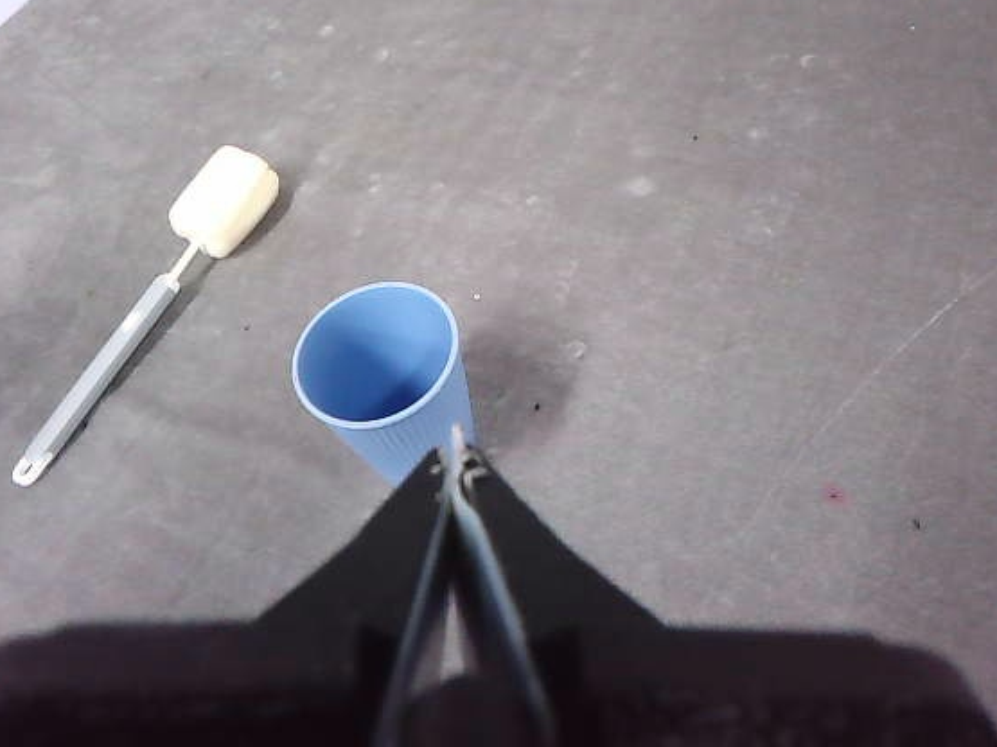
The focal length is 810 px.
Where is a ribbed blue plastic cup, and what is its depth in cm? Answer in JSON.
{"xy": [378, 369], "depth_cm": 44.2}
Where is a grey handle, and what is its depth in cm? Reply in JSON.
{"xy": [162, 290], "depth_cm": 58.4}
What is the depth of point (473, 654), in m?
0.106
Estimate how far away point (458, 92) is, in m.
0.659
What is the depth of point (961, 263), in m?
0.459
